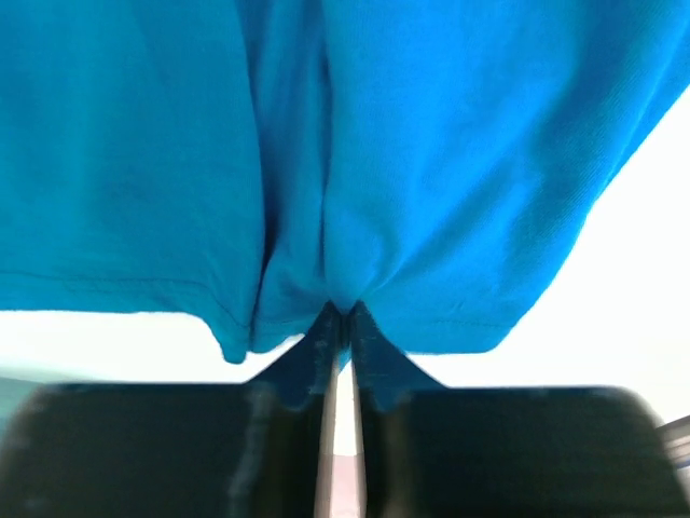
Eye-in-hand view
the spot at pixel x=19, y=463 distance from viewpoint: 3 cm
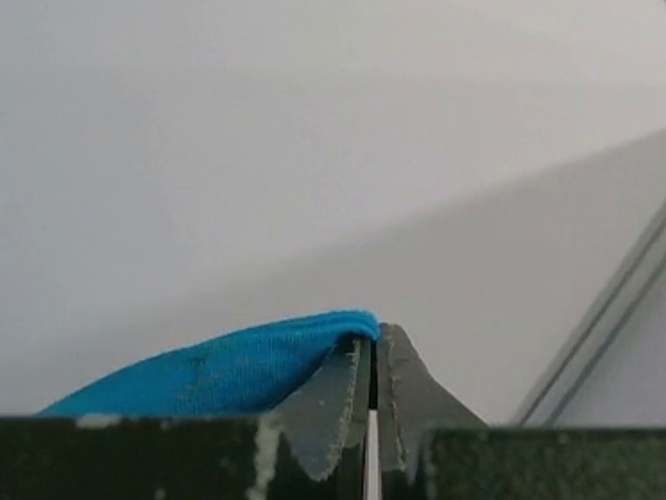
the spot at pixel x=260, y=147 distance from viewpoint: 47 cm
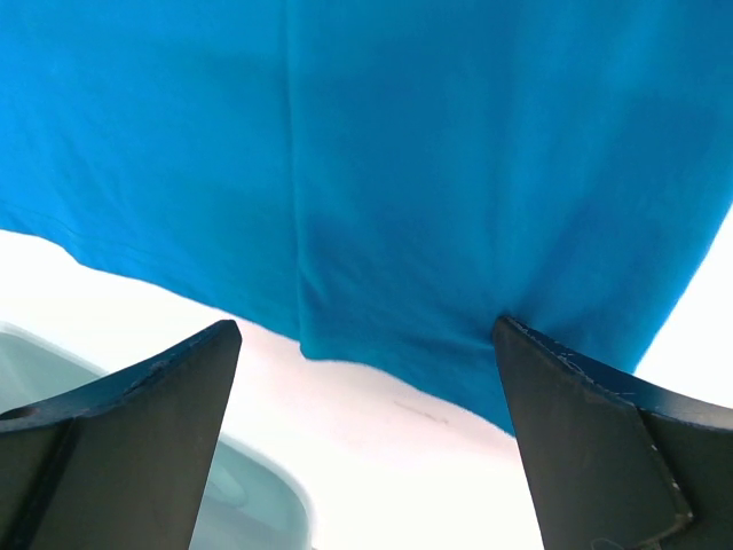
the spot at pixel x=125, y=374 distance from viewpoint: 10 cm
